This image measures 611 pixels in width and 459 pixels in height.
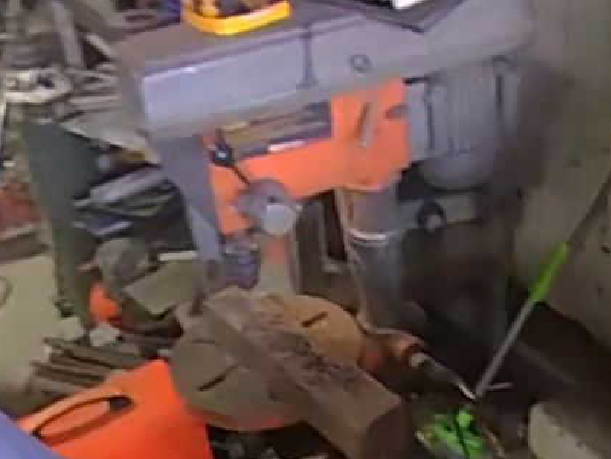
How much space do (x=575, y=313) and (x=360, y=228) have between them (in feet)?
2.647

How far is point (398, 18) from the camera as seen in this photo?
1.132 metres

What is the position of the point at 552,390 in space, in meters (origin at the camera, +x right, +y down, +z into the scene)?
(0.561, 0.365, 1.951)

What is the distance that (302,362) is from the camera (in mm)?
1292

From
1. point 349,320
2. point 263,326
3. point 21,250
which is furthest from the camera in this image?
point 21,250

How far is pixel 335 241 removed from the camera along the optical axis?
75.46 inches

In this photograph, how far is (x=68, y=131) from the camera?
2092 mm

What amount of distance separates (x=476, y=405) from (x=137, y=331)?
0.824 metres

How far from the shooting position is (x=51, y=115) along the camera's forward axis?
208.0 centimetres

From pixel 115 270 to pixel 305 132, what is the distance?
0.912 metres

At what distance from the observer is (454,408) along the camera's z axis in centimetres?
192.0

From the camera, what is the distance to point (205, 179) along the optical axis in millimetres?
1208

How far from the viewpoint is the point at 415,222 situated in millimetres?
1997

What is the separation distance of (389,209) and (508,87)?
0.883 feet

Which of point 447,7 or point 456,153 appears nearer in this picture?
point 447,7

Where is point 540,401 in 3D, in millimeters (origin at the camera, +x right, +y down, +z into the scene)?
(518, 379, 1894)

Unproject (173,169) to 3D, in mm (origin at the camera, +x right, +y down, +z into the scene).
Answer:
(-181, -83, 1244)

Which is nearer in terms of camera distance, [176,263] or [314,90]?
[314,90]

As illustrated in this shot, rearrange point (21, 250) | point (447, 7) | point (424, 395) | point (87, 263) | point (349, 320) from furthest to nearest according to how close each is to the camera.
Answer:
point (21, 250)
point (87, 263)
point (424, 395)
point (349, 320)
point (447, 7)

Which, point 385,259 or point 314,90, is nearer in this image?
point 314,90

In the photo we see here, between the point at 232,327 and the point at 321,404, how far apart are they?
257mm

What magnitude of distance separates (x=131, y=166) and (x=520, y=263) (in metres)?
0.960

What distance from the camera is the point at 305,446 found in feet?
6.475
